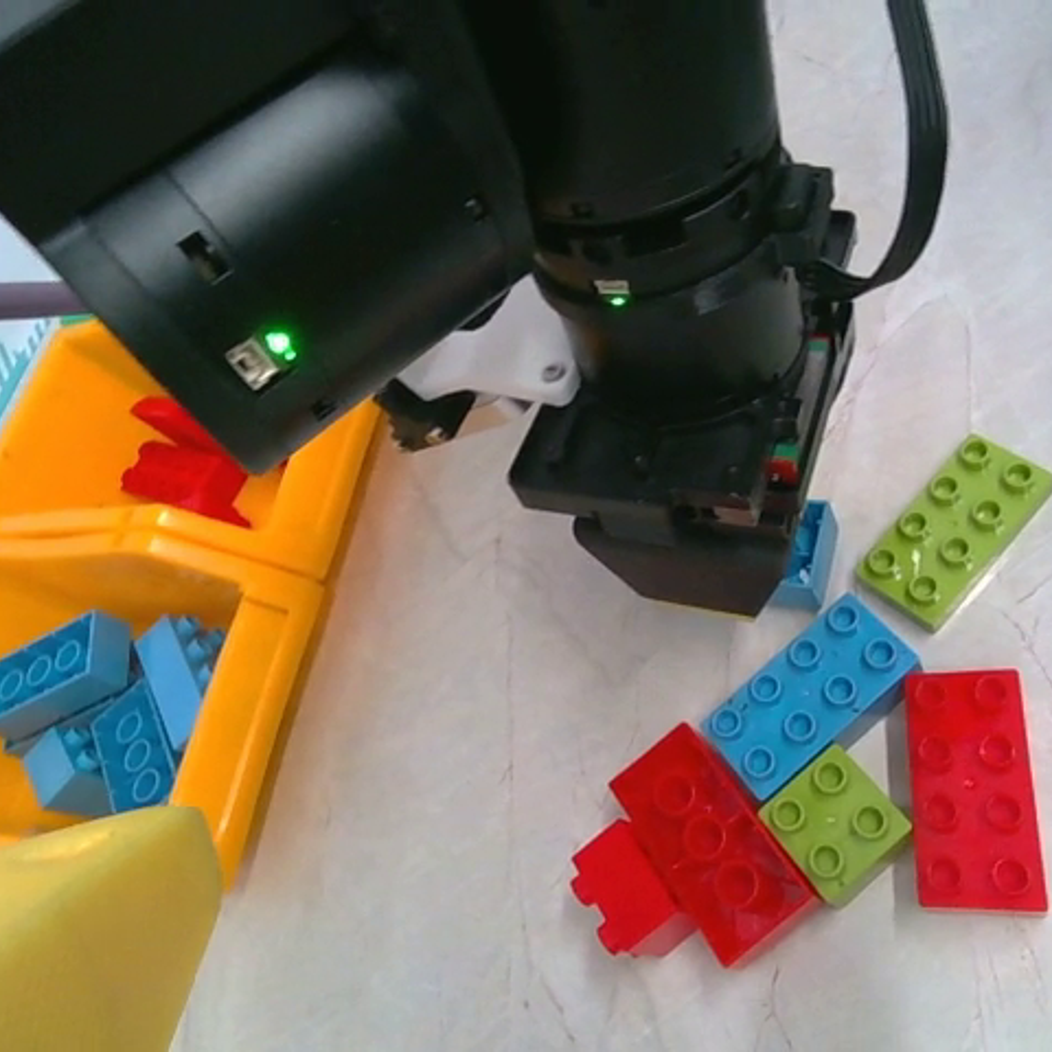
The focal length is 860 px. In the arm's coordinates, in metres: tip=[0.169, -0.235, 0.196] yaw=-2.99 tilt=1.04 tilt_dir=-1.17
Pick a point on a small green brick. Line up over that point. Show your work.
Small green brick: pixel (985, 494)
Going straight down, the gripper lands at: (897, 961)
Gap right in the image: about 0.051 m
Gap up in the image: about 0.134 m
Image right, in the arm's axes = (cos(yaw), sin(yaw)) = (cos(-2.99), sin(-2.99)) = (-0.989, -0.151)
Image up, in the arm's axes = (-sin(yaw), cos(yaw)) = (0.151, -0.989)
Move = gap right * image right + gap up * image up = 0.051 * (-0.989, -0.151) + 0.134 * (0.151, -0.989) = (-0.030, -0.140) m
New position = tip + move = (0.169, -0.235) + (-0.030, -0.140) = (0.139, -0.375) m
Length of the move = sqrt((-0.030)^2 + (-0.140)^2) = 0.143 m
Lined up before moving (within 0.02 m)? 0.143 >= 0.02, so no
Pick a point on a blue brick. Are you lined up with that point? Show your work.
Blue brick: pixel (838, 678)
Going straight down, the gripper lands at: (897, 961)
Gap right in the image: about -0.003 m
Gap up in the image: about 0.075 m
Image right, in the arm's axes = (cos(yaw), sin(yaw)) = (cos(-2.99), sin(-2.99)) = (-0.989, -0.151)
Image up, in the arm's axes = (-sin(yaw), cos(yaw)) = (0.151, -0.989)
Move = gap right * image right + gap up * image up = -0.003 * (-0.989, -0.151) + 0.075 * (0.151, -0.989) = (0.014, -0.074) m
New position = tip + move = (0.169, -0.235) + (0.014, -0.074) = (0.183, -0.309) m
Length of the move = sqrt(0.014^2 + (-0.074)^2) = 0.075 m
Lined up (within 0.02 m)? 0.075 >= 0.02, so no
